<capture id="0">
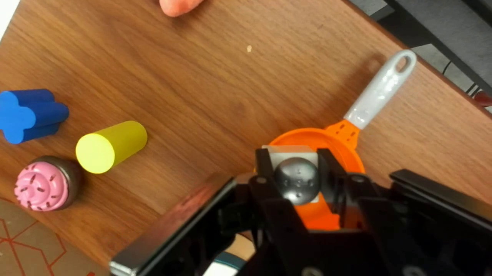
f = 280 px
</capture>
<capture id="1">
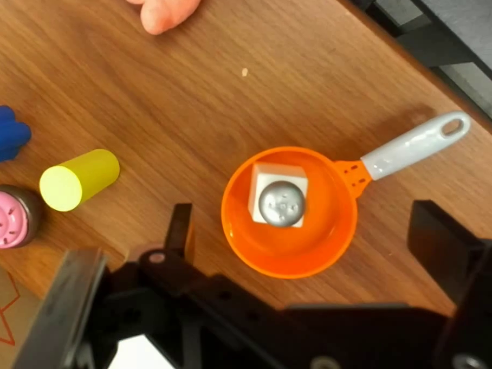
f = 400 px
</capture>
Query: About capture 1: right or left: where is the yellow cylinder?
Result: Left.
